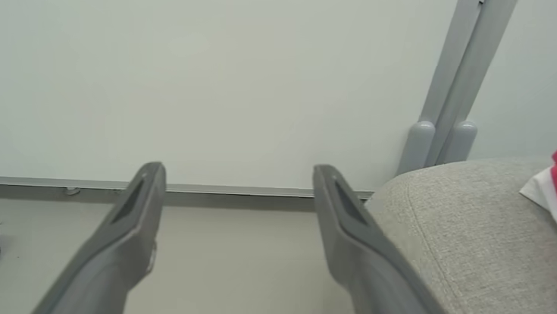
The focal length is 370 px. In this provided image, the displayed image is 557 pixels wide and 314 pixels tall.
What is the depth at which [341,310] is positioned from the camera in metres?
0.396

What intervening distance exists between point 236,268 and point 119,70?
0.388 m

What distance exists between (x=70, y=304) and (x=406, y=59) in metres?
0.586

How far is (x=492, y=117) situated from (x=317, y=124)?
0.919ft

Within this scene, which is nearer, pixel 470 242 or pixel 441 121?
pixel 470 242

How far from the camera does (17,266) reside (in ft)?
1.985

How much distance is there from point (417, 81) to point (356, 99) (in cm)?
9.2

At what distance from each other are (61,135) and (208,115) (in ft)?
0.889

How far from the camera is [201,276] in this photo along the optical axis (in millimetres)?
632

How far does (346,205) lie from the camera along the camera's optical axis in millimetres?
96

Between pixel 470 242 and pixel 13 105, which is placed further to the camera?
pixel 13 105

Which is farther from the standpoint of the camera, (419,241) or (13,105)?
(13,105)

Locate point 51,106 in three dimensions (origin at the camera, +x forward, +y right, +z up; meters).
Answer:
(0.581, -0.383, 0.085)

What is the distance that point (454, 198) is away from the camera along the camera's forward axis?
1.100 ft

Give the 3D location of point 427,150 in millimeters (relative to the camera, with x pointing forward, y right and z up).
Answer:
(656, 243, 11)

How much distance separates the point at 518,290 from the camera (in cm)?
26.0

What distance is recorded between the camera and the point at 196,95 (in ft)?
1.925

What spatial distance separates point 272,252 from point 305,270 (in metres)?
0.066

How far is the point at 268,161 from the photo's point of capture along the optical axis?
67.4 cm

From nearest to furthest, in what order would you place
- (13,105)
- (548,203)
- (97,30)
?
(548,203) < (97,30) < (13,105)

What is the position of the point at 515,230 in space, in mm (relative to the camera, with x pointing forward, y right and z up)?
(296, 172, -54)

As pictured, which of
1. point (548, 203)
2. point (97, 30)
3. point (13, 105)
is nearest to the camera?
point (548, 203)

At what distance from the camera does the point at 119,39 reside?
20.62 inches
